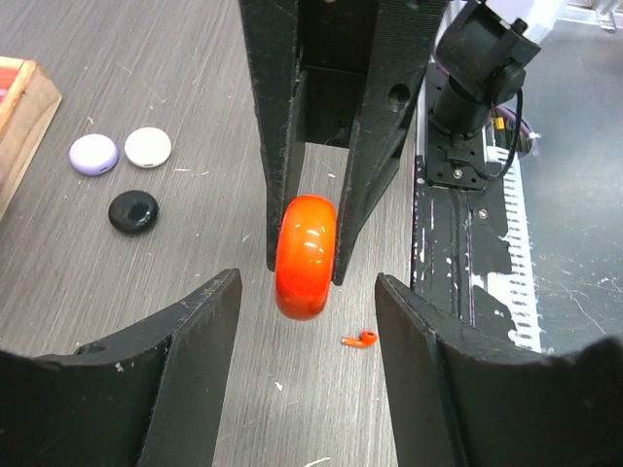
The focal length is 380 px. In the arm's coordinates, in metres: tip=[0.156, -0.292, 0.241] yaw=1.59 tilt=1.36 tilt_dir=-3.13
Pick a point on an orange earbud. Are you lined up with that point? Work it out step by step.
Orange earbud: at (368, 338)
Going straight down, the gripper lands at: (306, 278)
Gap right in the image ≈ 0.064 m
Gap up in the image ≈ 0.026 m (as if seen from straight overhead; perspective puts the point's pixel below the landing spot)
Image right, in the arm's axes = (cos(yaw), sin(yaw)) = (cos(1.59), sin(1.59)) = (-0.019, 1.000)
Image up, in the arm's axes = (-sin(yaw), cos(yaw)) = (-1.000, -0.019)
Move = gap right * image right + gap up * image up = 0.064 * (-0.019, 1.000) + 0.026 * (-1.000, -0.019) = (-0.027, 0.064) m
Target = tip + move = (0.156, -0.292) + (-0.027, 0.064) = (0.129, -0.228) m
Length of the move = sqrt((-0.027)^2 + 0.064^2) = 0.069 m
Lined up (within 0.02 m)? 0.069 >= 0.02, so no
